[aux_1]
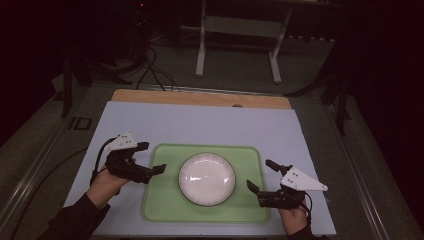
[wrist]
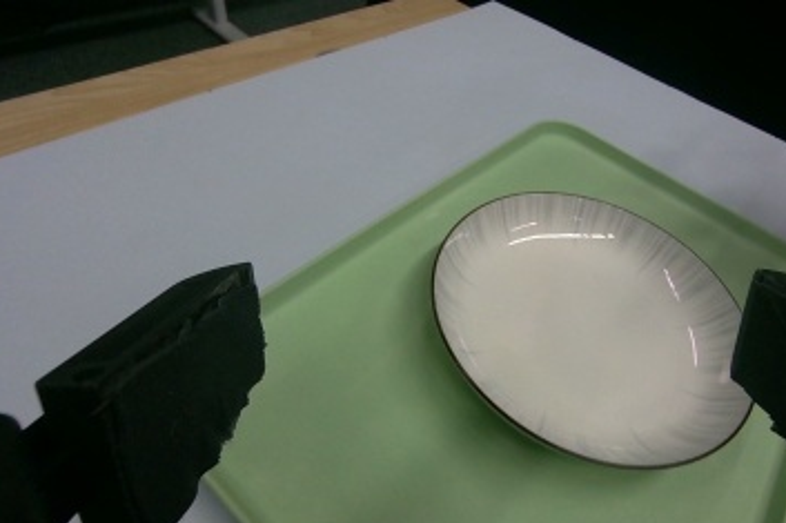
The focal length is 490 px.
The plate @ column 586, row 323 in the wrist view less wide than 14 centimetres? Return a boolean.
false
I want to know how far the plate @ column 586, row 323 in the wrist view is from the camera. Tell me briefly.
29.0 centimetres.
